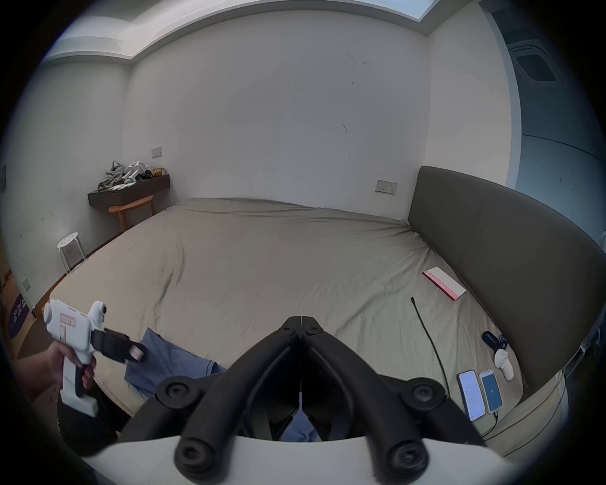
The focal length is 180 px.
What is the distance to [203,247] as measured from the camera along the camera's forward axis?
740mm

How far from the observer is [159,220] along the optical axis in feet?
3.169

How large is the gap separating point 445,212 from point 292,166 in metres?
1.110

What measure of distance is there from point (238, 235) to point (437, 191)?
1.245m

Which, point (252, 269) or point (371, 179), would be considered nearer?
point (252, 269)

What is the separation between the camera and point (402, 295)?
58.0 centimetres

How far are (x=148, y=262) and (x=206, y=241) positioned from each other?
0.301 metres

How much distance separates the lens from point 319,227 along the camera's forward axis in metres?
1.059

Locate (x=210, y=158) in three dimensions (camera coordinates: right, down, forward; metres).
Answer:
(-0.793, -0.724, 1.299)

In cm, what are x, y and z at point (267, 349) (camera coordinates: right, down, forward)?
(-1.7, 4.9, 7.3)

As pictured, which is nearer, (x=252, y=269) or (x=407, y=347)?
(x=407, y=347)

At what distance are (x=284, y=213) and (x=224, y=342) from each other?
0.951m

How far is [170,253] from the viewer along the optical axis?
0.669 meters

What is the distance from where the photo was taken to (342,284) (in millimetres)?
617

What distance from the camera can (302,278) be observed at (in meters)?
0.633

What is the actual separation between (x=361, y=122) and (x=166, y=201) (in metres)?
1.987

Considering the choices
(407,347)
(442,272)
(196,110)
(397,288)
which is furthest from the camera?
(196,110)

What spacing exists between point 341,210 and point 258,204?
0.666 meters

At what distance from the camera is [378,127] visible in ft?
3.556

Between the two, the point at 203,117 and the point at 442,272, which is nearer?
the point at 442,272

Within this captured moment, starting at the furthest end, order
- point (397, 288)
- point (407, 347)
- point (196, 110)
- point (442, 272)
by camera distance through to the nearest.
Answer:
point (196, 110)
point (442, 272)
point (397, 288)
point (407, 347)

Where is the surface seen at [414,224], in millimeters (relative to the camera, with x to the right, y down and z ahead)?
(859, -138, 1205)

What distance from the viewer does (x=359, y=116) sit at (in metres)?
1.064
